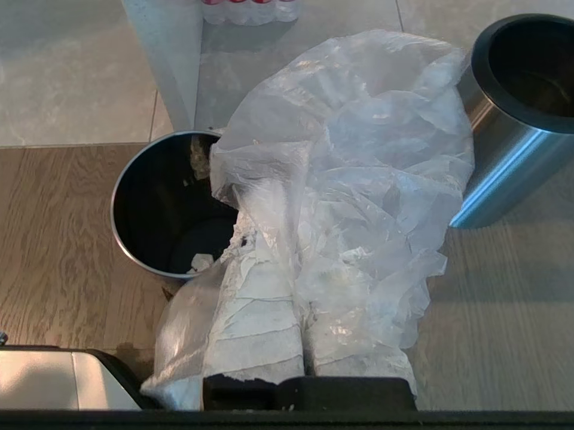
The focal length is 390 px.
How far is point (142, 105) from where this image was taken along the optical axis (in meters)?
0.894

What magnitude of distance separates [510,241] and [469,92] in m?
0.354

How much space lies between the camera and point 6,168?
813 millimetres

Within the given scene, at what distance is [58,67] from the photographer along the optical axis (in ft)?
3.083

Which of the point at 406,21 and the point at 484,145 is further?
the point at 406,21

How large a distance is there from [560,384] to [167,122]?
921 mm

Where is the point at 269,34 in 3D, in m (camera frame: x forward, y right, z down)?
(1.000, -0.049, -0.470)

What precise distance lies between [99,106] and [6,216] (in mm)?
329

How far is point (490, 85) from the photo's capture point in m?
0.560

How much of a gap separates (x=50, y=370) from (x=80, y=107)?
68.3cm

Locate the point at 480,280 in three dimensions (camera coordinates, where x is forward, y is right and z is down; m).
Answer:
(0.762, 0.364, 0.126)

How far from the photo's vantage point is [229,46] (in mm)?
979

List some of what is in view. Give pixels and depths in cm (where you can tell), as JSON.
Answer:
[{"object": "bin", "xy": [167, 203], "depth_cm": 61.6}, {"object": "bag", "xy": [346, 180]}]

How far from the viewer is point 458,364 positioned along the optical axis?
2.274 ft

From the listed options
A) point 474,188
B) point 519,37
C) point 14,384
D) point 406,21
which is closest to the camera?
point 14,384

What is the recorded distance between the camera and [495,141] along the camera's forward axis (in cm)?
58.8

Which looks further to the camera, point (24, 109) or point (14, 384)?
point (24, 109)

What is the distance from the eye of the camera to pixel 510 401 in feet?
2.215
